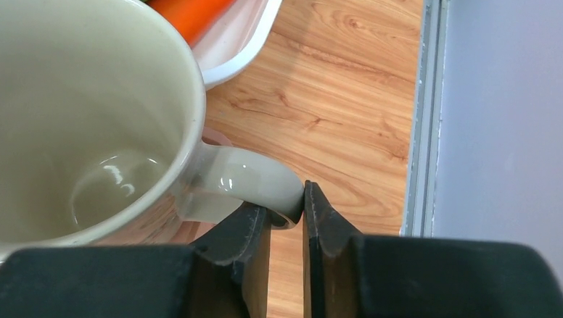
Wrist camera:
Query: Out of the spot at (501,13) and the spot at (545,24), which one is the farther away?
Result: spot at (501,13)
Query: Out of the spot at (560,228) and the spot at (17,104), which one is the farther away?
Result: spot at (560,228)
Query: Out of the spot at (376,40) and the spot at (522,136), which one is the farther away?
Result: spot at (376,40)
Query: What's the depth to the spot at (310,61) (cm)? Just the number.
Result: 30.1
Query: In the actual world, the spot at (560,228) is how far from the spot at (545,24) (cm)? Just the number.
Result: 19.2
Query: need distance the spot at (376,40) to the spot at (522,136)
Use cm. Just the number.
Result: 16.8
